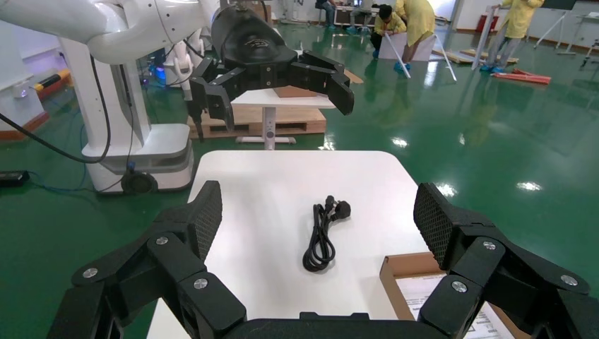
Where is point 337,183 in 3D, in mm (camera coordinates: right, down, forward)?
(92, 28, 792)

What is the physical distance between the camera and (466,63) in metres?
4.87

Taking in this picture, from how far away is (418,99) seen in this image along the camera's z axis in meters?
3.49

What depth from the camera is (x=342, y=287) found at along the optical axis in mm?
542

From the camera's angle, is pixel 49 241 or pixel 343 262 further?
pixel 49 241

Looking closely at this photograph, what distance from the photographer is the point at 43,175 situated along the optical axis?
6.685 feet

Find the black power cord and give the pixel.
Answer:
(321, 237)

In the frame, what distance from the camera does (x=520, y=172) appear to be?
2.29m

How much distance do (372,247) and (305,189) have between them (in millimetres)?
231

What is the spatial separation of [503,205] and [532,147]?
3.394ft

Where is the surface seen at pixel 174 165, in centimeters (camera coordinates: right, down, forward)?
(-75.6, -4.4, 182.6)

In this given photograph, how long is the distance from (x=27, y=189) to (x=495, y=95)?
14.739ft

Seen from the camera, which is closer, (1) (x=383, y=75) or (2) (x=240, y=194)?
(2) (x=240, y=194)

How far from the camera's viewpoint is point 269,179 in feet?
2.67

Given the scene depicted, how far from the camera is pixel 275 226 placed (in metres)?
0.67

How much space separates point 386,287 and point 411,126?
2.60 metres

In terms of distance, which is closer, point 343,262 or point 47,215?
point 343,262

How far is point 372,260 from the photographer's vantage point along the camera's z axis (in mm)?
591
